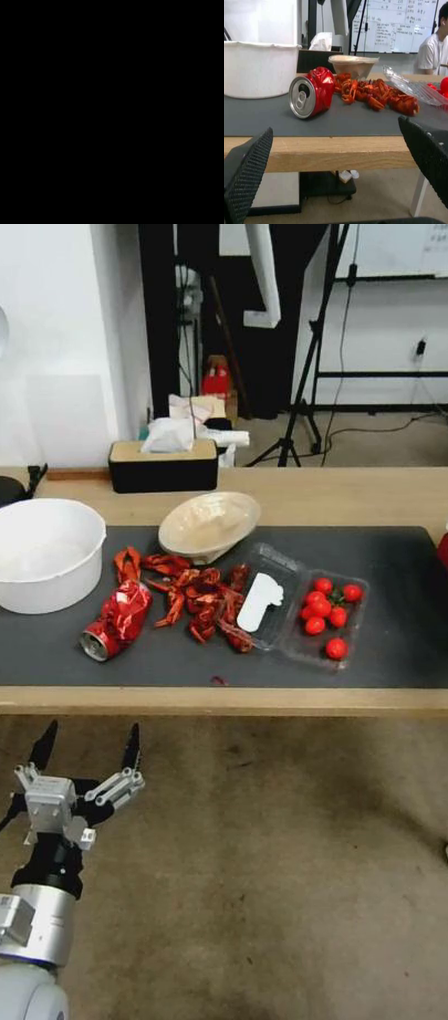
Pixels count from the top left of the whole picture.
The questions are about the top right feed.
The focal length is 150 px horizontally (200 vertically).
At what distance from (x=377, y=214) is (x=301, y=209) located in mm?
548

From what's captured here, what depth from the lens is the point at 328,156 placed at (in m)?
0.19

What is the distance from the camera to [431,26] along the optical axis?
267.2cm

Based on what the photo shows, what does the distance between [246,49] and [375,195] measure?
1252 millimetres

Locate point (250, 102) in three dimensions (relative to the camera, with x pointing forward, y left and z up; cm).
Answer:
(30.1, 18.0, 1.4)

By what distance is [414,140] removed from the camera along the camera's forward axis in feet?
0.34

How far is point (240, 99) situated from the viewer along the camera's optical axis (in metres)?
0.31

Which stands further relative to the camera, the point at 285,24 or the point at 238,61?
the point at 285,24

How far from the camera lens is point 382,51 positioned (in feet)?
8.69

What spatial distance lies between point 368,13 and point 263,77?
8.285 feet

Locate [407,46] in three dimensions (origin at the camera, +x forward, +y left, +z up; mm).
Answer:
(2693, -1210, 833)

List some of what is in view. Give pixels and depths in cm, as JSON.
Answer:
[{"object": "crushed red can", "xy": [312, 92], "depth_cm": 24.3}, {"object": "beige shallow bowl", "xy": [353, 64], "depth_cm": 43.9}]

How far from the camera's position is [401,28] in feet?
8.52

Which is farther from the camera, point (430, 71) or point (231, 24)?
point (430, 71)

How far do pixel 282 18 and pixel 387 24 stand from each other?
7.511ft

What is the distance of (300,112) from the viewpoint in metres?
0.25

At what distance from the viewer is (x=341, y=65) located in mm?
440
